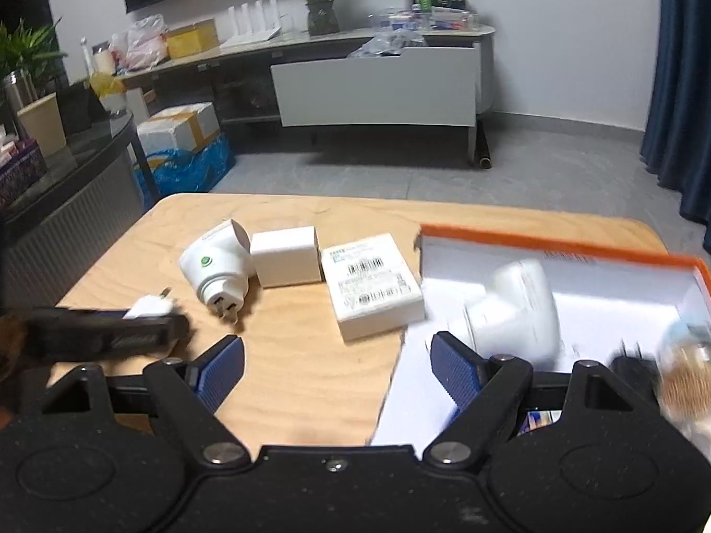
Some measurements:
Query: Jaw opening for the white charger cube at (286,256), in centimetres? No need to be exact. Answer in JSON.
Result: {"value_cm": 5}
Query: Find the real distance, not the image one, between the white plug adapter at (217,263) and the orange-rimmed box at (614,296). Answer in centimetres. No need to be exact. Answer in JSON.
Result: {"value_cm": 30}
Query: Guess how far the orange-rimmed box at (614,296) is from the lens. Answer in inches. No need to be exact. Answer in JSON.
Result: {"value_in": 9}
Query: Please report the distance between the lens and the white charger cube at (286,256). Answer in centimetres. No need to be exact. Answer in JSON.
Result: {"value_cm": 29}
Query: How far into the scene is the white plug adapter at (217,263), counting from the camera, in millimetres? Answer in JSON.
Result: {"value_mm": 278}
